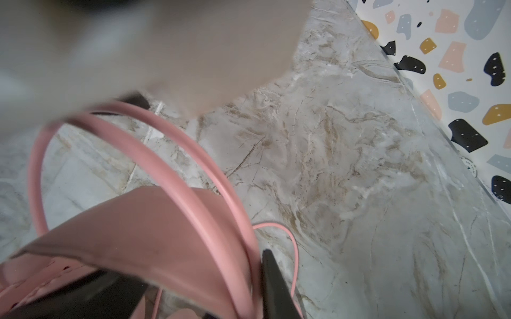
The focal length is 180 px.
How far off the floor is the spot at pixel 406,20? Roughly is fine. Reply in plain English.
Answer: Its height is 4 centimetres.
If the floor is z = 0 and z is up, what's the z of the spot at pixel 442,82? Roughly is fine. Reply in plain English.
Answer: Its height is 2 centimetres.
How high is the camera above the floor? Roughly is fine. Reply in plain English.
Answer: The camera is at 24 centimetres.
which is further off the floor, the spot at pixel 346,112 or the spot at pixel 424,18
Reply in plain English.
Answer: It's the spot at pixel 424,18.
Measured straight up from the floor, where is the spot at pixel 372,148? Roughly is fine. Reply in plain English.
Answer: Its height is 0 centimetres.
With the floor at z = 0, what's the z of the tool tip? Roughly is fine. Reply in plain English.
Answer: I'd estimate 14 centimetres.
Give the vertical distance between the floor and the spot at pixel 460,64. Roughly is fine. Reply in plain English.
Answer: Its height is 5 centimetres.
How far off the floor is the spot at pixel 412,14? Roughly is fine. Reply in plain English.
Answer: Its height is 5 centimetres.
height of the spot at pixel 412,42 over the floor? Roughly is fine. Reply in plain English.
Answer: It's 2 centimetres up.
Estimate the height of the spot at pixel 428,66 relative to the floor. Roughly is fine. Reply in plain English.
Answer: It's 2 centimetres up.
